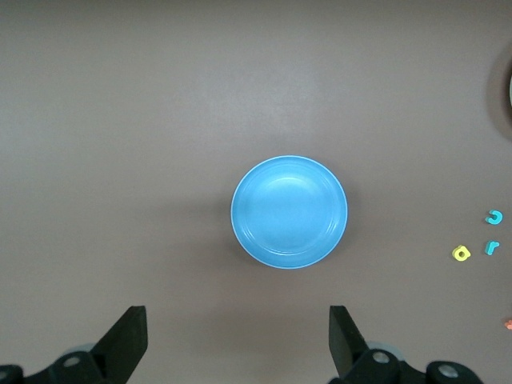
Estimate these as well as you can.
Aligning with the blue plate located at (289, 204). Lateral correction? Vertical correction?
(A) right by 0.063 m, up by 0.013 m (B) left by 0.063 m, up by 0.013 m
A
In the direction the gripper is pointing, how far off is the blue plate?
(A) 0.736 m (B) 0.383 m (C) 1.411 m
B
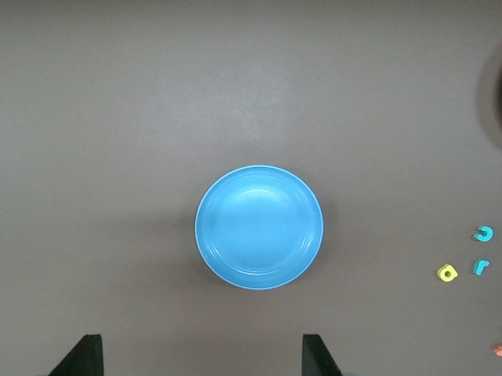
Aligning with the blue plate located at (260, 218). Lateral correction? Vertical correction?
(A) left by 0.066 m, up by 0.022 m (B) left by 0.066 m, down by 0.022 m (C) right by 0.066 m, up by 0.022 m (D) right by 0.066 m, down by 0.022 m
C
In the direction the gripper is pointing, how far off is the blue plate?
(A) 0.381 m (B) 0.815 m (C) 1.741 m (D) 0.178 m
A
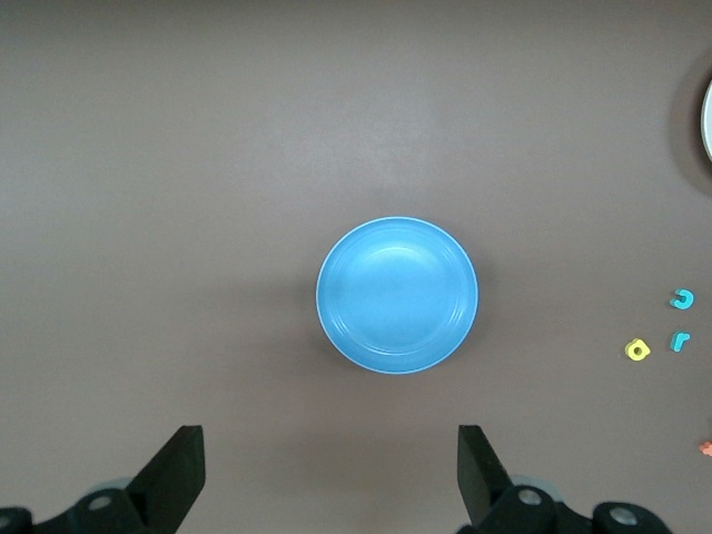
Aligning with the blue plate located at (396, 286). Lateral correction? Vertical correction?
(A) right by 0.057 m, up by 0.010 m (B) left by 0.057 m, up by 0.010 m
A
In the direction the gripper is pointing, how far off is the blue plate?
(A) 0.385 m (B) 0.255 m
A
